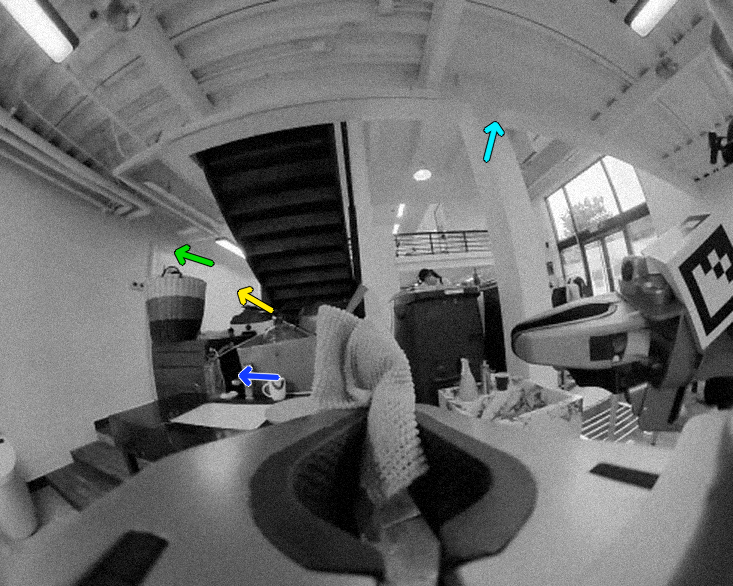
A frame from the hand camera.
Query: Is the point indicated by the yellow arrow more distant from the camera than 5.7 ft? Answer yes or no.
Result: Yes.
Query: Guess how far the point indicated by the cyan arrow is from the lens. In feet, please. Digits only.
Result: 4.0
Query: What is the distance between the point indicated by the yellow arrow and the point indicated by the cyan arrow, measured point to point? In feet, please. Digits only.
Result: 15.3
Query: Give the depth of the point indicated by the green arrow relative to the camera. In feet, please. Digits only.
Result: 9.2
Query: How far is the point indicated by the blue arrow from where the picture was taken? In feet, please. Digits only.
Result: 4.3
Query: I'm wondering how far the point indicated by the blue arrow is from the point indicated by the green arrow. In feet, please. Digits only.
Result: 9.0
